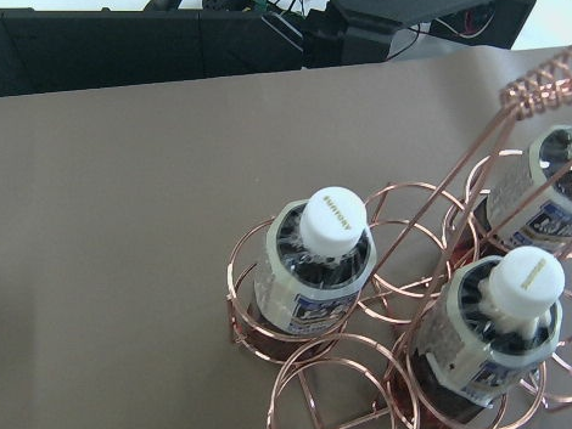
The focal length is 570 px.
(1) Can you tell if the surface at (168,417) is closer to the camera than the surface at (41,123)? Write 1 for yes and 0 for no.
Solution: 1
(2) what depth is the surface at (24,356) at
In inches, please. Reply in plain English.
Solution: Around 17.5 inches.
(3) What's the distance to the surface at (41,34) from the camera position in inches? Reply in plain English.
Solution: I'd estimate 22.3 inches.
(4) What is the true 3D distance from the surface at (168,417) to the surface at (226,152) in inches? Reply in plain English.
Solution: 9.6 inches or so.
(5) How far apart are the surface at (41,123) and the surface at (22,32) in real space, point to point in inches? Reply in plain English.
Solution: 3.7 inches or so.
